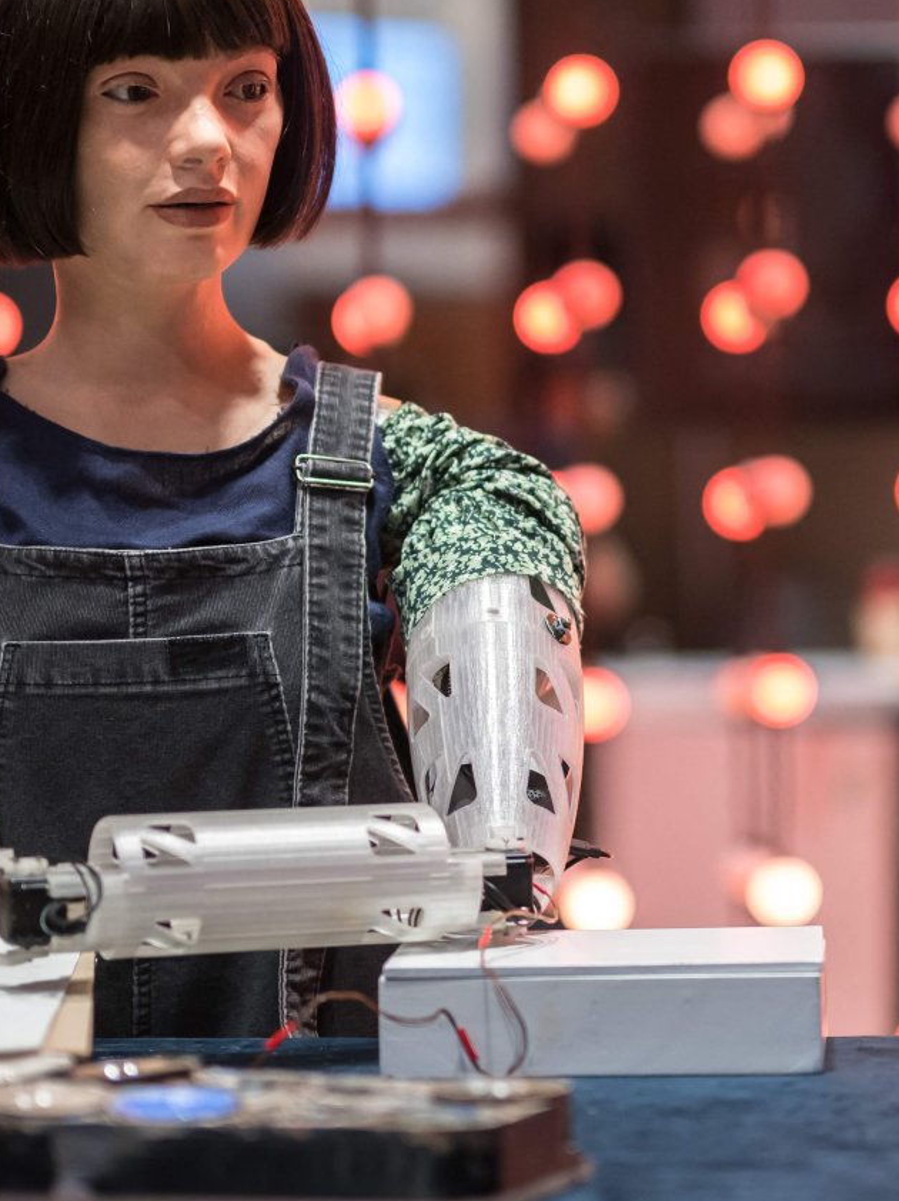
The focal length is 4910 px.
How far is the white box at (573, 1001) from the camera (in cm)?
219.7
